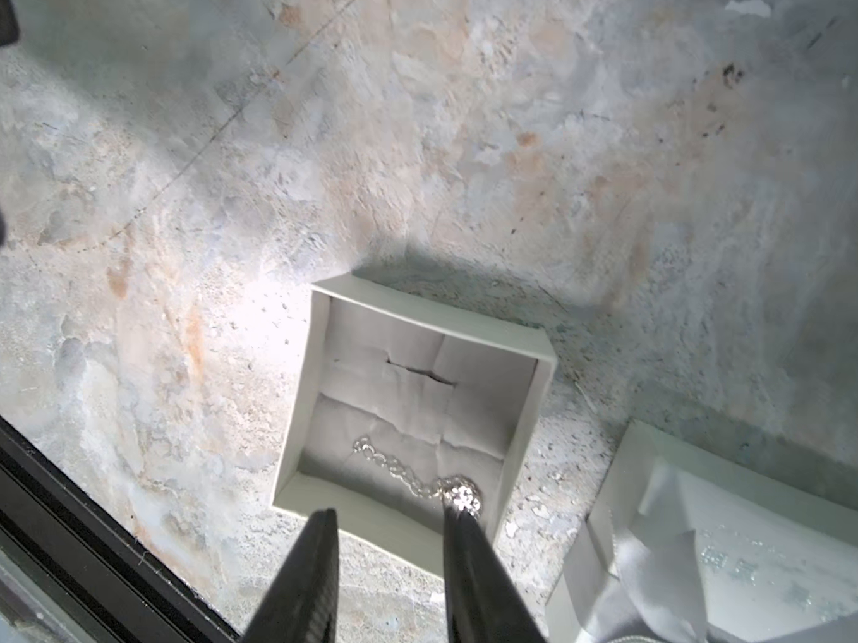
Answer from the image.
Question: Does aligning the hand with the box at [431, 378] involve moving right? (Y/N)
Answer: Y

